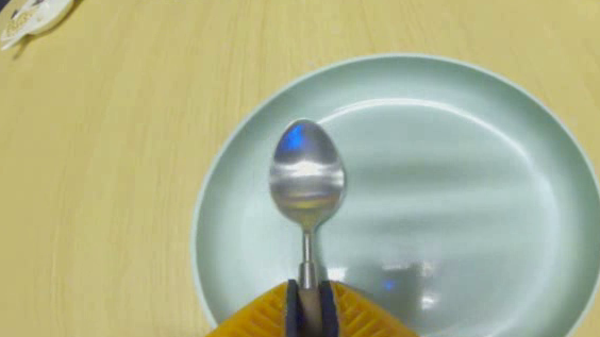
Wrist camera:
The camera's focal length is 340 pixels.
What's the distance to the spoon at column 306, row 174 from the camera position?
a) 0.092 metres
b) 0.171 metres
b
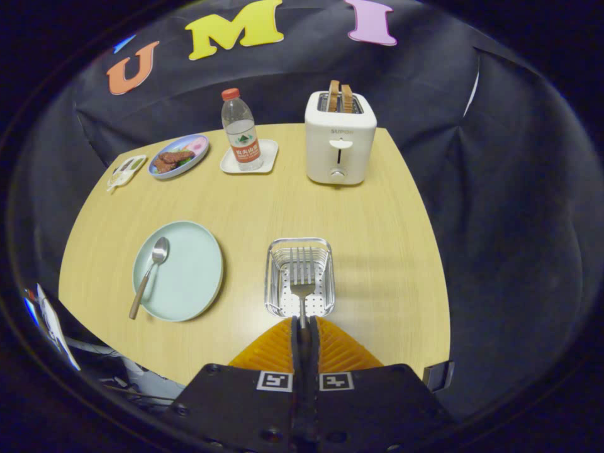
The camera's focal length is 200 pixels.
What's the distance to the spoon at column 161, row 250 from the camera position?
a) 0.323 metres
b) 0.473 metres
a
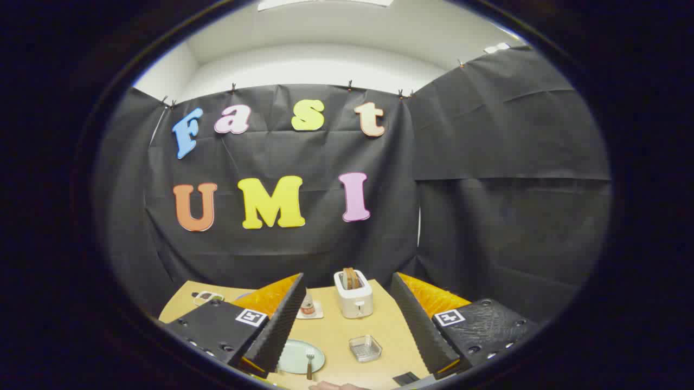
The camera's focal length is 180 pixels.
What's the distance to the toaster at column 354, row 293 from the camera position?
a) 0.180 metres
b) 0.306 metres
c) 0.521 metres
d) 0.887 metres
c
